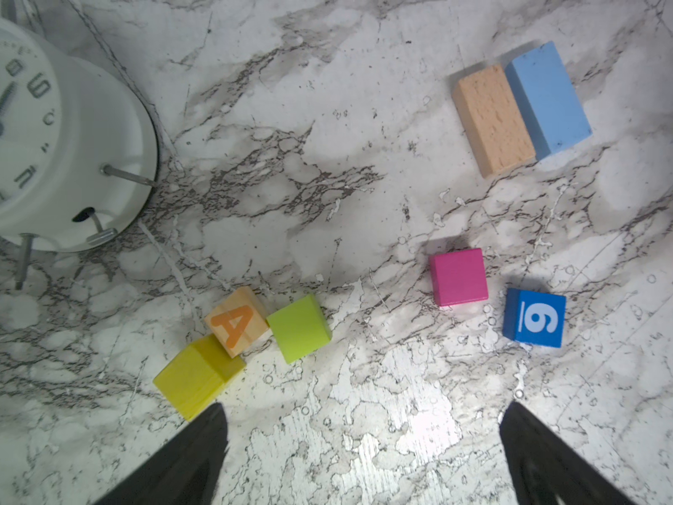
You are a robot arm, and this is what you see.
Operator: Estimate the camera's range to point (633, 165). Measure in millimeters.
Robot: 171 mm.
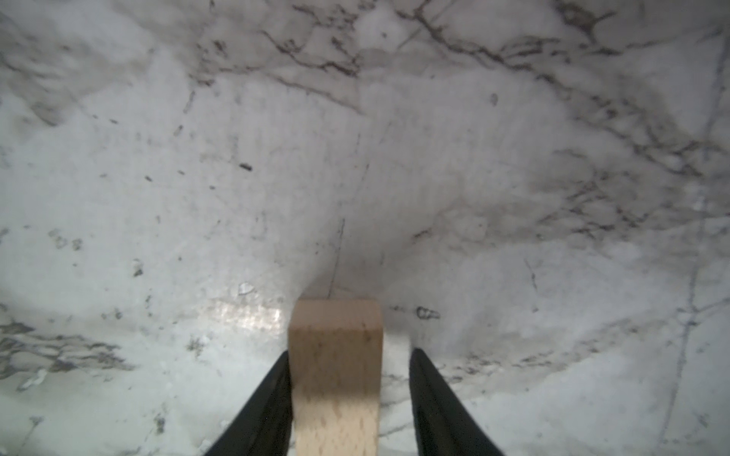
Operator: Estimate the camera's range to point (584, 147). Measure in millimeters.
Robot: 77 mm.
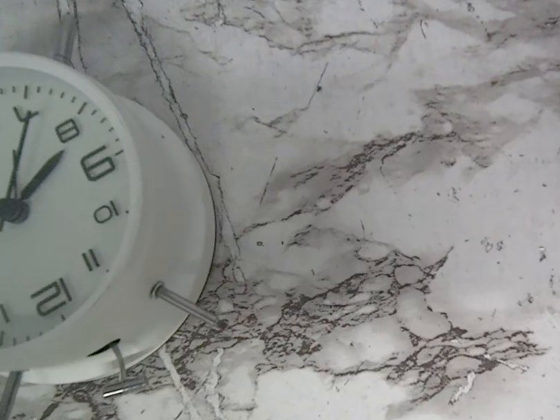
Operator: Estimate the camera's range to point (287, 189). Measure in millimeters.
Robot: 214 mm.
